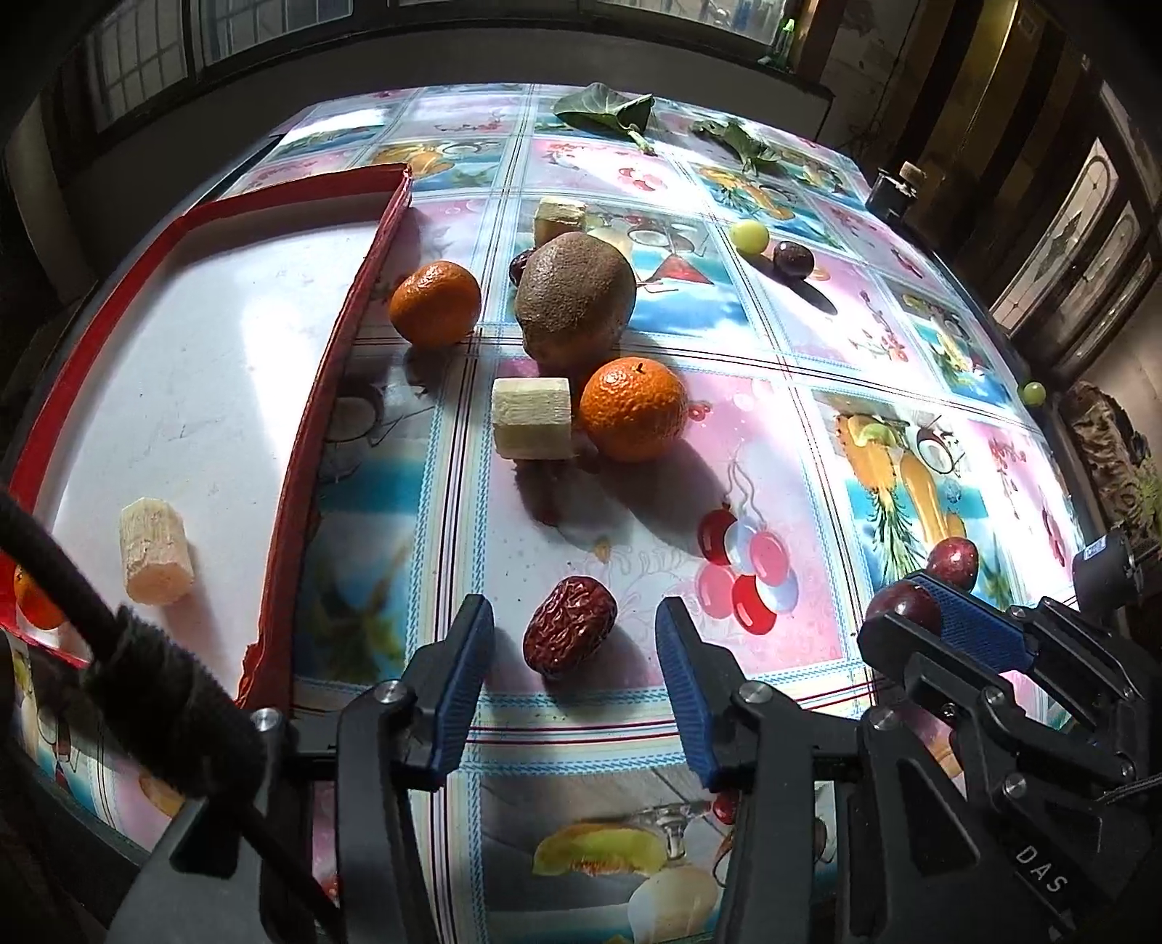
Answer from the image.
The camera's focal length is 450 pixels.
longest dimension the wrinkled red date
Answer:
29 millimetres
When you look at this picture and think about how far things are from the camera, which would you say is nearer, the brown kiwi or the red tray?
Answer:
the red tray
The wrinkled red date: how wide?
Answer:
18 millimetres
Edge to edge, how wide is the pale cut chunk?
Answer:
23 millimetres
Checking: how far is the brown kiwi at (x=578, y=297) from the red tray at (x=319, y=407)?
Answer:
94 millimetres
